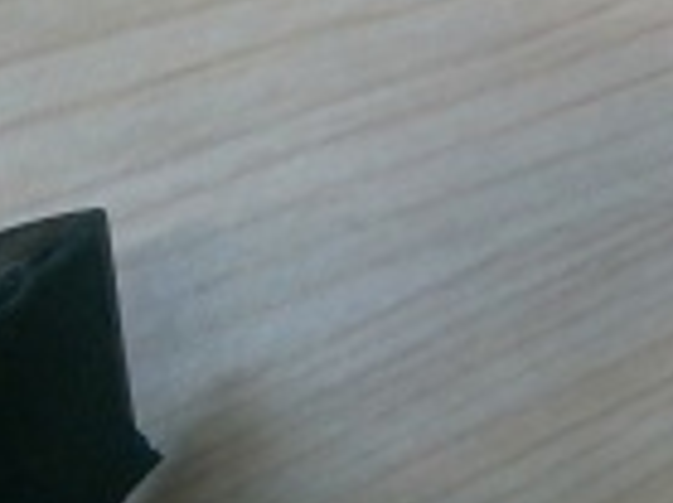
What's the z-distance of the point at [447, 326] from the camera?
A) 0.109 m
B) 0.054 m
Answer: A) 0.109 m
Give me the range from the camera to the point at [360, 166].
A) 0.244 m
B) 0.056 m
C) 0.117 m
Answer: C) 0.117 m
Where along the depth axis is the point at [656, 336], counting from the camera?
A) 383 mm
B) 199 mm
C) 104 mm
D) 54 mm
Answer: C) 104 mm
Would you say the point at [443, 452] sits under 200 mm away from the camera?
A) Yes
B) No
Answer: A) Yes
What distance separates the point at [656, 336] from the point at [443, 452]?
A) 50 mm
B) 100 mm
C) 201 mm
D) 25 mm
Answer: D) 25 mm
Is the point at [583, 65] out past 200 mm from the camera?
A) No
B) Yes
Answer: A) No
